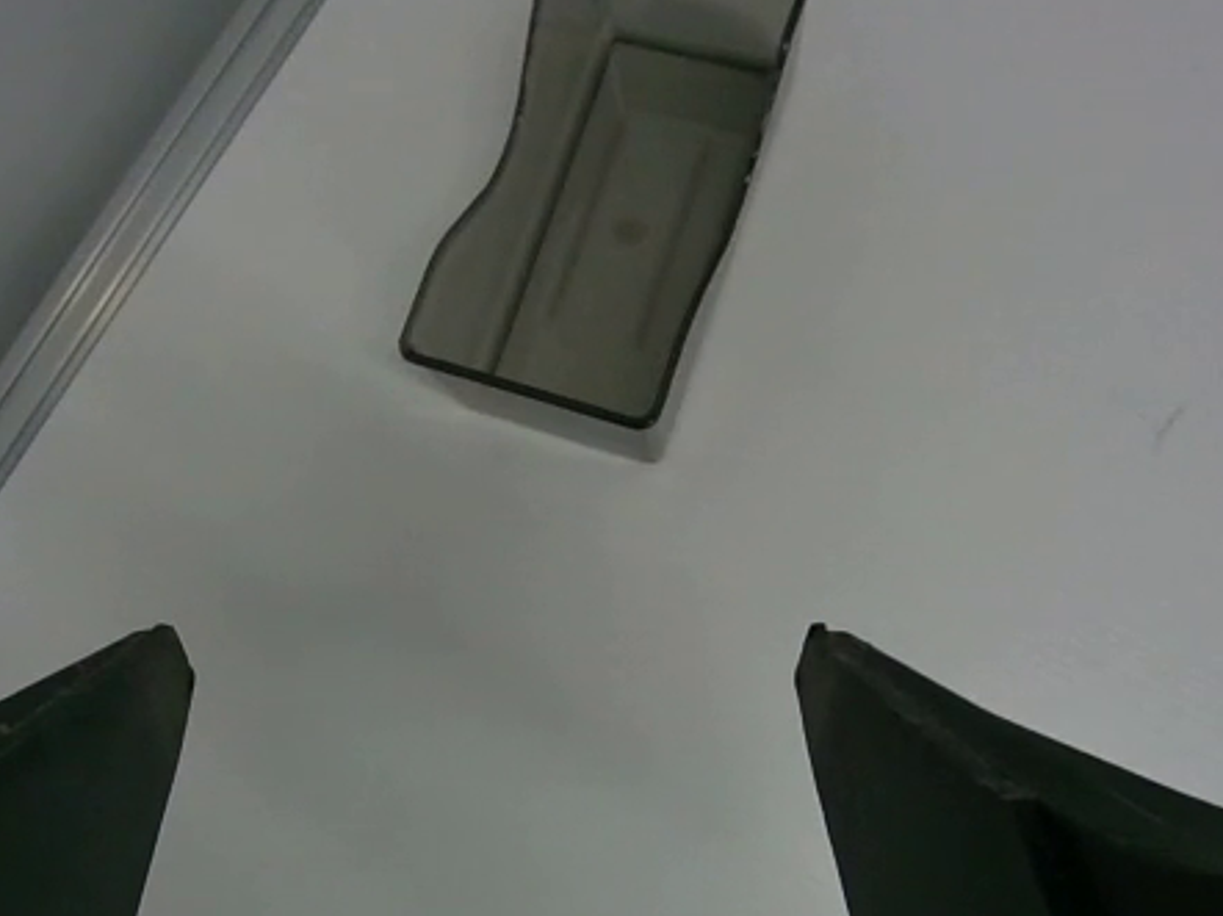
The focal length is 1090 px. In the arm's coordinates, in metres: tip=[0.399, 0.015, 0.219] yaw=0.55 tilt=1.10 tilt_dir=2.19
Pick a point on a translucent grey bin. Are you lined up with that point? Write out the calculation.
Translucent grey bin: pixel (565, 286)
Spot straight below the gripper: (599, 720)
Offset right in the picture ≈ -0.007 m
Offset up in the picture ≈ 0.149 m
Picture right, in the arm's axes = (cos(yaw), sin(yaw)) = (cos(0.55), sin(0.55)) = (0.853, 0.523)
Picture up, in the arm's axes = (-sin(yaw), cos(yaw)) = (-0.523, 0.853)
Move = offset right × picture right + offset up × picture up = -0.007 × (0.853, 0.523) + 0.149 × (-0.523, 0.853) = (-0.084, 0.123) m
New position = tip + move = (0.399, 0.015) + (-0.084, 0.123) = (0.315, 0.138) m
Length of the move = √((-0.084)² + 0.123²) = 0.149 m
Lined up (within 0.02 m)? 0.149 ≥ 0.02, so no
